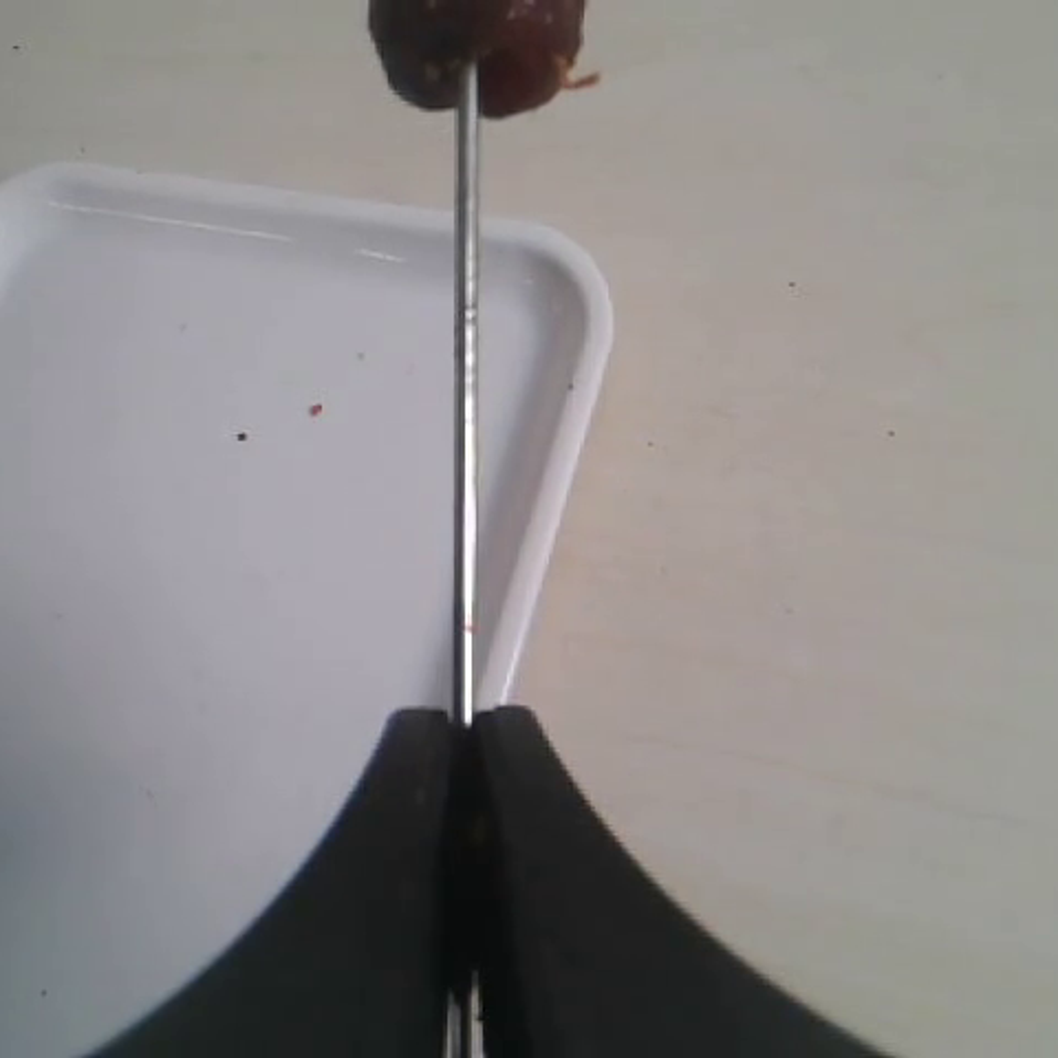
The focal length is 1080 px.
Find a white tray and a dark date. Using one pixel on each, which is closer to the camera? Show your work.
White tray: pixel (117, 704), depth ≈ 25.0 cm
Dark date: pixel (525, 42), depth ≈ 10.4 cm
Comparison: 10.4 < 25.0
Closer: dark date
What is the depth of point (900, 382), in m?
0.240
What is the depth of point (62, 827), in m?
0.240
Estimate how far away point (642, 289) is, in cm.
26.5
